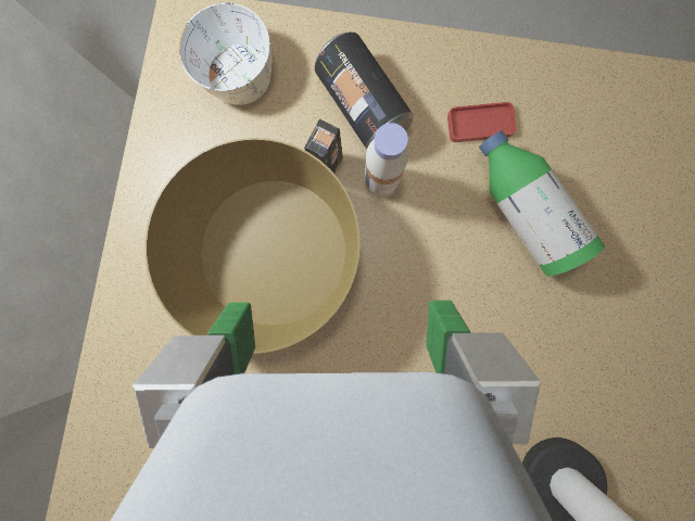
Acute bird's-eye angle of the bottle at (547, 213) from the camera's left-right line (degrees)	58
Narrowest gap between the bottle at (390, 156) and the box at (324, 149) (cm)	4
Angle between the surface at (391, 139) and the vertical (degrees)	90
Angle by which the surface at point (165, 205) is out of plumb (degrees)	2
